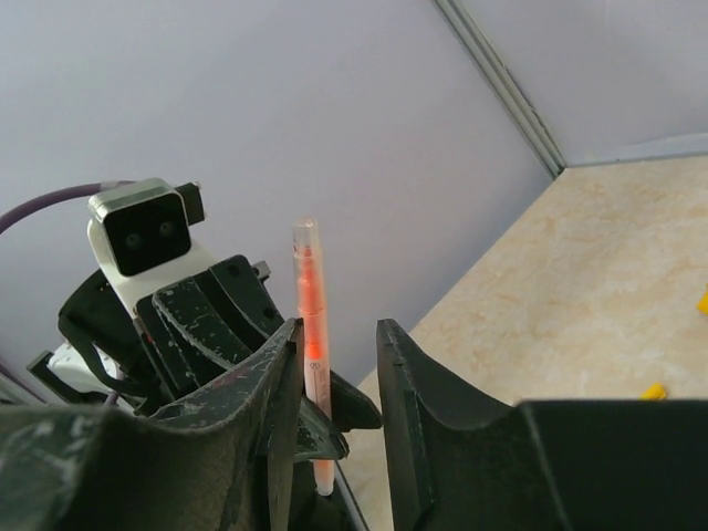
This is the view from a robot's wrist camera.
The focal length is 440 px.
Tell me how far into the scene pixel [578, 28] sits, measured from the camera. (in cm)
67.8 cm

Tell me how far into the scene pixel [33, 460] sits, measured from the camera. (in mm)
31 mm

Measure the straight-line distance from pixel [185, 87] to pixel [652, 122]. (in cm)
77.4 cm

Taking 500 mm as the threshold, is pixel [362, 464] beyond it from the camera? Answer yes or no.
yes

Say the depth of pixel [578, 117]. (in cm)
81.4 cm

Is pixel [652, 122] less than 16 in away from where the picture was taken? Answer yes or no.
no

